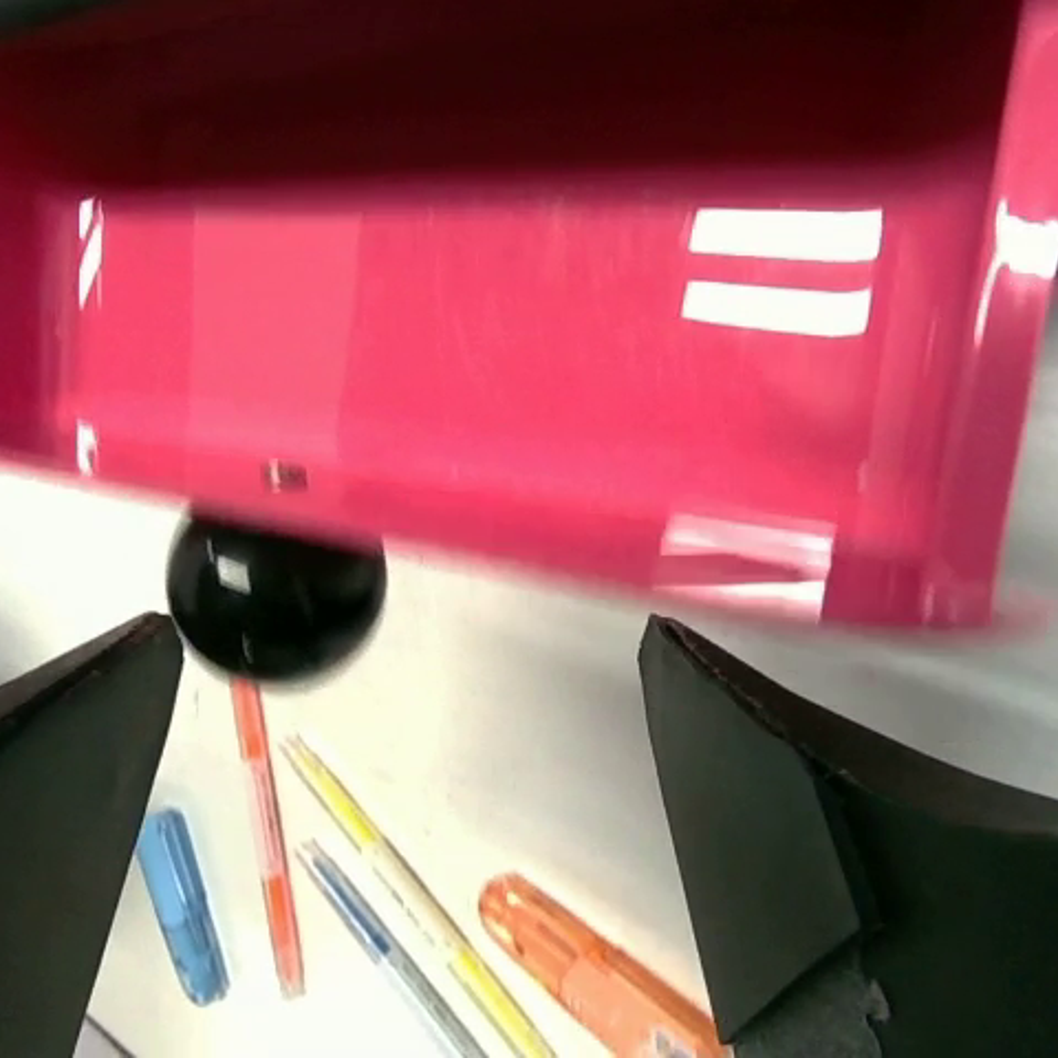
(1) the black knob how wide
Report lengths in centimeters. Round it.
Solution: 3 centimeters
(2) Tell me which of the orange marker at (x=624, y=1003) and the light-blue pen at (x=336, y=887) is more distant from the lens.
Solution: The light-blue pen
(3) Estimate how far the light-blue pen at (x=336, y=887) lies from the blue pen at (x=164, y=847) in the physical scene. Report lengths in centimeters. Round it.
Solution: 10 centimeters
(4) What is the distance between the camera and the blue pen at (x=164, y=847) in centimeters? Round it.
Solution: 38 centimeters
